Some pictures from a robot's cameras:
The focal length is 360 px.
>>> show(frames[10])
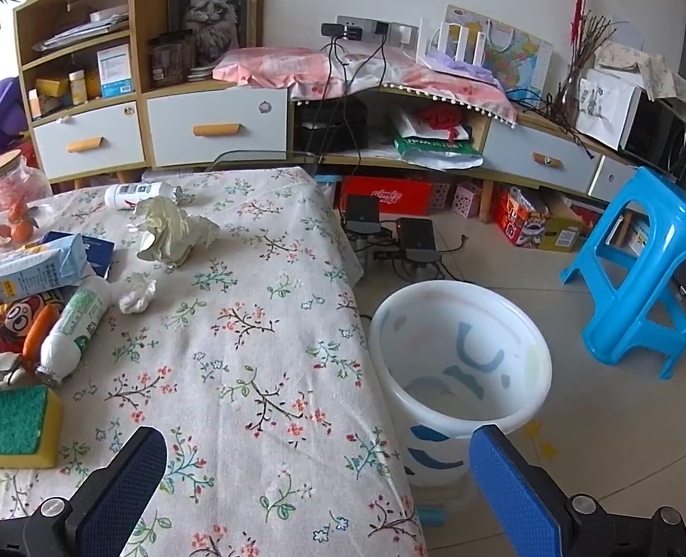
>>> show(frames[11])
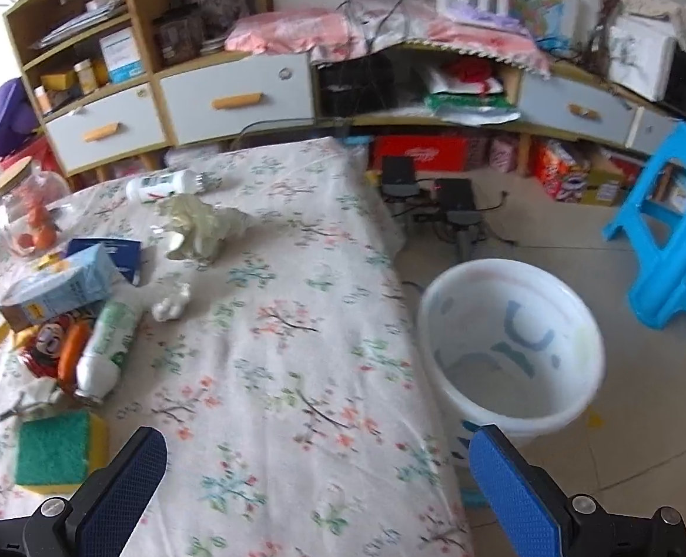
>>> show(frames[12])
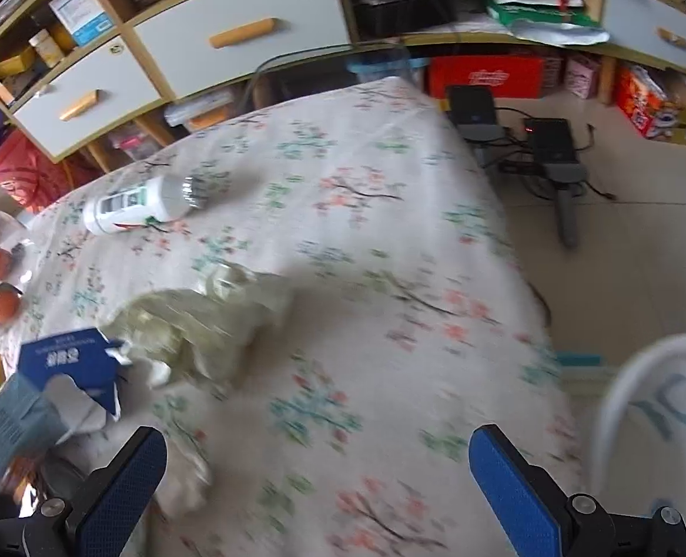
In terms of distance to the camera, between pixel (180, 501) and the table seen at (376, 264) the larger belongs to the table seen at (376, 264).
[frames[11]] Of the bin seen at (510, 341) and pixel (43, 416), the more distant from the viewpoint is the bin seen at (510, 341).
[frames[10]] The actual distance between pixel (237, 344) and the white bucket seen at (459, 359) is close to 29.9cm.
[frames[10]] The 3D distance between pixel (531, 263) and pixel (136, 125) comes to 121.5cm.
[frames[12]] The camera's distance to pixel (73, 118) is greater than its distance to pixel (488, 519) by 47.0cm.
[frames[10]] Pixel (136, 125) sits 79.5cm from the camera.
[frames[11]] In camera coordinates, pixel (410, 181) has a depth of 83.2cm.
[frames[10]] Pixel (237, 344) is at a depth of 28.8cm.
